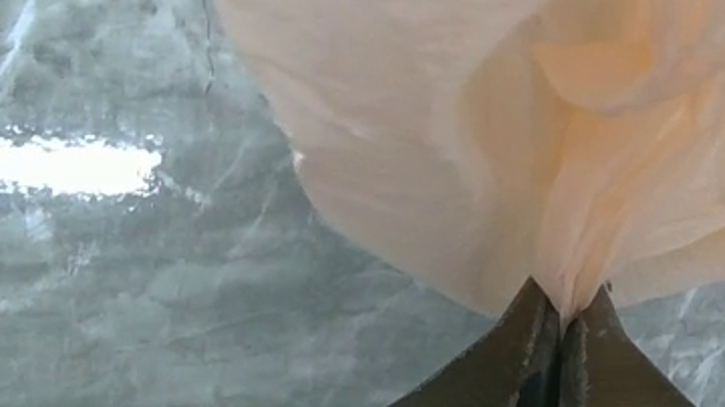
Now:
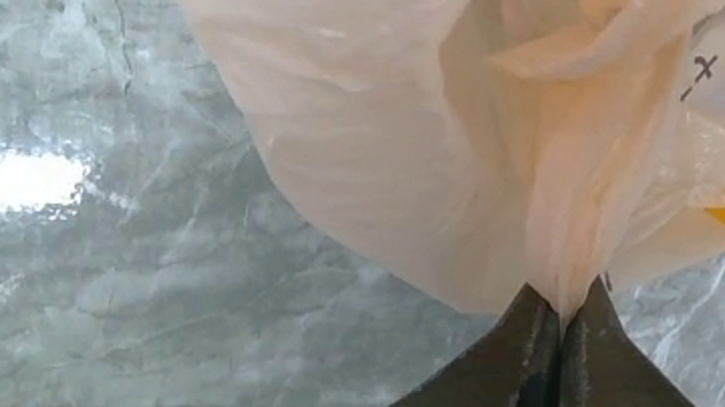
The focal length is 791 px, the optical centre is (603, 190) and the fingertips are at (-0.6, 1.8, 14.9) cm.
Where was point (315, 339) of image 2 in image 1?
[367, 339]
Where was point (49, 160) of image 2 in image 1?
[132, 153]
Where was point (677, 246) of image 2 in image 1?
[710, 263]
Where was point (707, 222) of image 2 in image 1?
out of view
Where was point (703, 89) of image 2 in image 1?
out of view
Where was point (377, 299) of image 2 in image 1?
[429, 303]
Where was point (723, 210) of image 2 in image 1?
out of view
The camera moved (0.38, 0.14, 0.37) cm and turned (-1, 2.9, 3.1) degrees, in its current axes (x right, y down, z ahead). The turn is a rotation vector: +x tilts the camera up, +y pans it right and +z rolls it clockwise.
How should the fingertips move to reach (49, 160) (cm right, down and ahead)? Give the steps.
Match in image 1: (132, 153)
Lens distortion: too large to triangulate
Estimated depth ≈ 18.3 cm
Right of the camera ≈ -13.0 cm
Down from the camera ≈ -0.7 cm
Offset = (right, down, depth) - fingertips = (-13.0, -0.7, 18.3) - (-0.6, 1.8, 14.9) = (-12.4, -2.5, 3.4) cm
Would closing now pinch that exact spot? no
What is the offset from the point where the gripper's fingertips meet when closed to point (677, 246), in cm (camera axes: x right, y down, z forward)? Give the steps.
Match in image 1: (710, 263)
Lens distortion: small
With the camera's turn undone = (710, 263) rotated by (1, -2.9, -3.1) degrees = (673, 244)
Parallax in x = 673 - 677 = -4 px, too small to triangulate
Estimated depth ≈ 25.6 cm
Right of the camera = (x - centre x) * depth / focal length = (677 - 603) * 25.6 / 791 = 2.4 cm
Down from the camera = (y - centre y) * depth / focal length = (246 - 190) * 25.6 / 791 = 1.8 cm
Offset = (right, down, depth) - fingertips = (2.4, 1.8, 25.6) - (-0.6, 1.8, 14.9) = (3.0, 0.0, 10.7) cm
Would closing now pinch that exact spot? no
